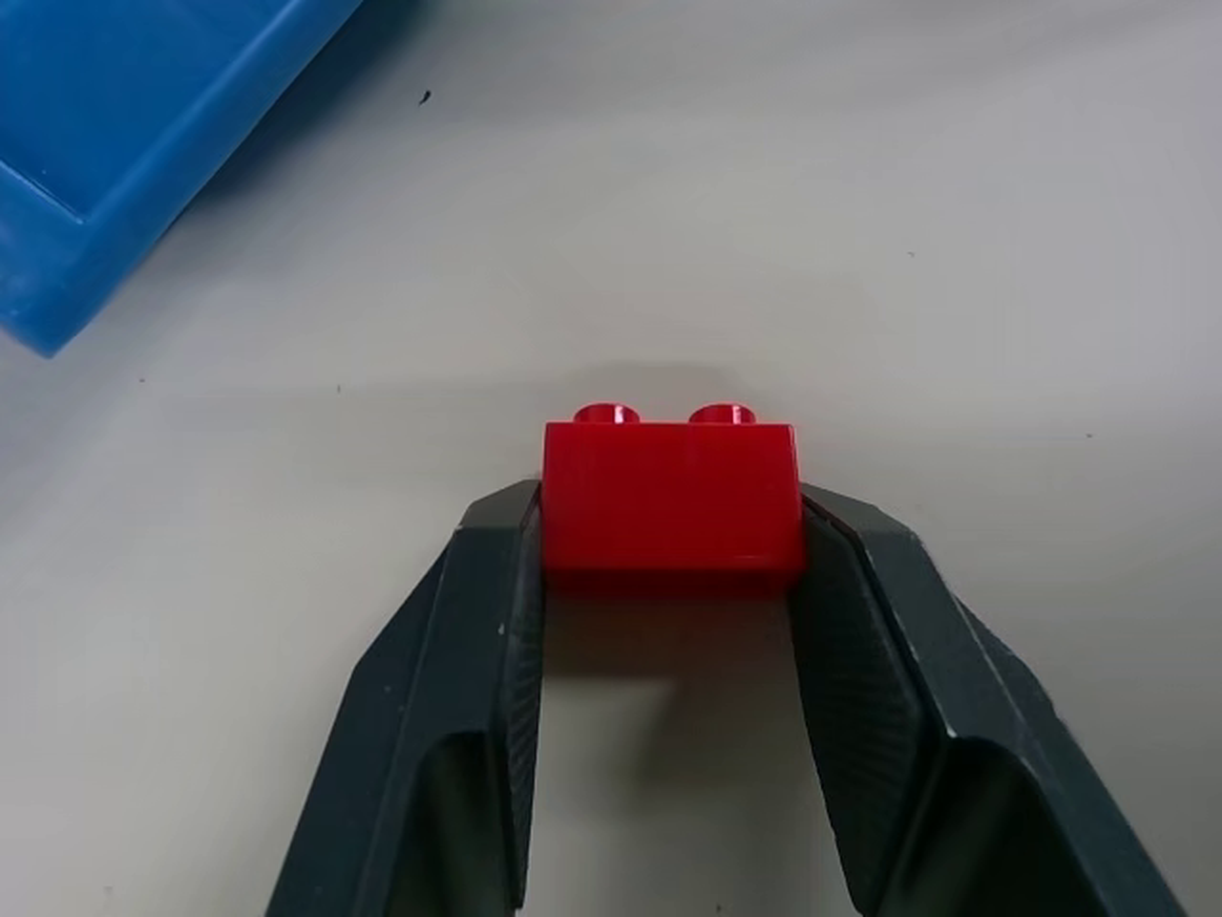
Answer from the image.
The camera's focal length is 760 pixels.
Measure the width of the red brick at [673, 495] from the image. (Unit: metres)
around 0.022 m

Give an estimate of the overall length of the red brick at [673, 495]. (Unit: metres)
around 0.032 m

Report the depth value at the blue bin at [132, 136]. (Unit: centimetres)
around 9.5 cm

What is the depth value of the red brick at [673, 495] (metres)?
around 0.093 m

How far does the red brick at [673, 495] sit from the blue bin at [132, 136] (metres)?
around 0.083 m

